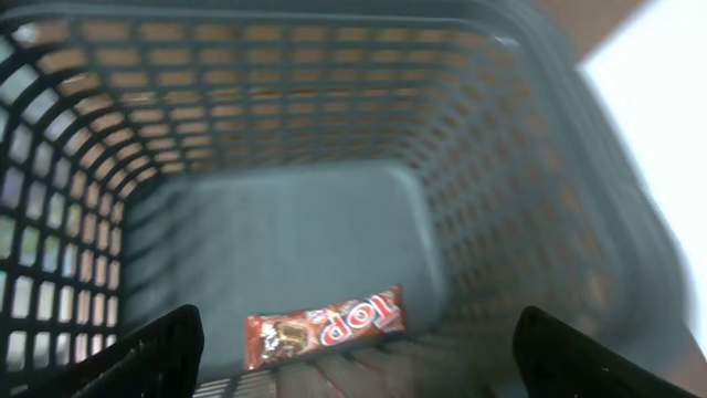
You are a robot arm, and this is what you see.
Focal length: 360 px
Question: How far is the red snack packet from the closed-fingertip point along each camera axis (x right, y down, z forward)? Report x, y, z in centimeters, measured from the fingertips.
Answer: (-7.5, 11.2, 28.6)

